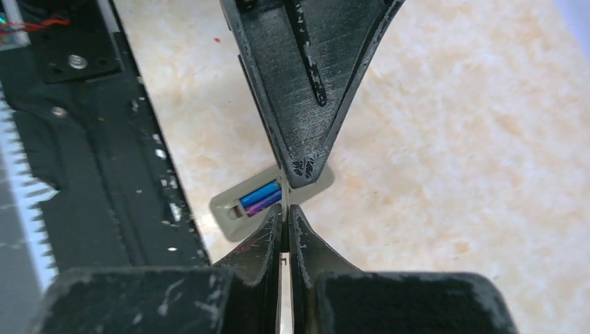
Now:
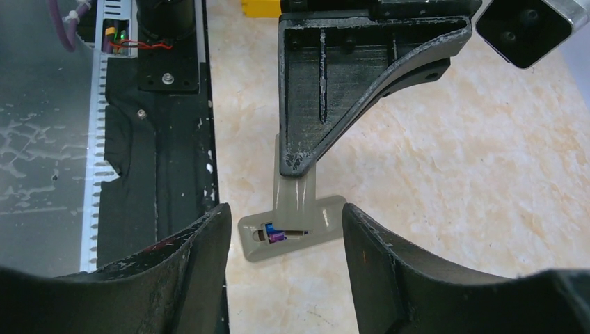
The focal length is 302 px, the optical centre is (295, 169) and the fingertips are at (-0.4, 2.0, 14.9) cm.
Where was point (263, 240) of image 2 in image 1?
[241, 216]
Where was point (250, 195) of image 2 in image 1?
[215, 171]
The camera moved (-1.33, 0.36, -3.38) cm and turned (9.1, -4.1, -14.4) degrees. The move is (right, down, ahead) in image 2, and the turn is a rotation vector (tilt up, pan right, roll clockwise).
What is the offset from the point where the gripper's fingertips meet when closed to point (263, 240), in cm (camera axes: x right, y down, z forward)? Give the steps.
In image 1: (241, 216)
Lens distortion: small
With the camera's turn undone = (241, 216) rotated by (-9.1, 4.1, 14.4) degrees = (245, 253)
Disparity in x = 245 - 263 = -18 px
Pixels from centre = 245 - 295 = -50 px
Depth = (focal length * move right - pixels from centre * move ahead) / disparity = (302 * (-1.33) - (-50) * (-3.38)) / (-18) = (-401.66 - 169) / (-18) = -570.66 / (-18) = 31.7 cm
Right of the camera = (x - centre x) * depth / focal length = (263 - 295) * 31.7 / 302 = -3.4 cm
Down from the camera = (y - centre y) * depth / focal length = (240 - 169) * 31.7 / 302 = 7.5 cm
Offset = (right, down, depth) - fingertips = (-3.4, 7.5, 31.7) - (-0.4, 2.0, 14.9) = (-3.0, 5.5, 16.8) cm
Would closing now pinch that exact spot? no
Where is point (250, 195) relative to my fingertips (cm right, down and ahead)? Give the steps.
In image 1: (215, 171)
Lens distortion: small
With the camera's turn undone = (215, 171) rotated by (-9.1, 4.1, 14.4) degrees = (233, 201)
Disparity in x = 233 - 250 = -17 px
Pixels from centre = 233 - 295 = -62 px
Depth = (focal length * move right - pixels from centre * move ahead) / disparity = (302 * (-1.33) - (-62) * (-3.38)) / (-17) = (-401.66 - 209.56) / (-17) = -611.22 / (-17) = 36.0 cm
Right of the camera = (x - centre x) * depth / focal length = (250 - 295) * 36.0 / 302 = -5.4 cm
Down from the camera = (y - centre y) * depth / focal length = (195 - 169) * 36.0 / 302 = 3.1 cm
Offset = (right, down, depth) - fingertips = (-5.4, 3.1, 36.0) - (-0.4, 2.0, 14.9) = (-5.0, 1.1, 21.1) cm
Would closing now pinch that exact spot? no
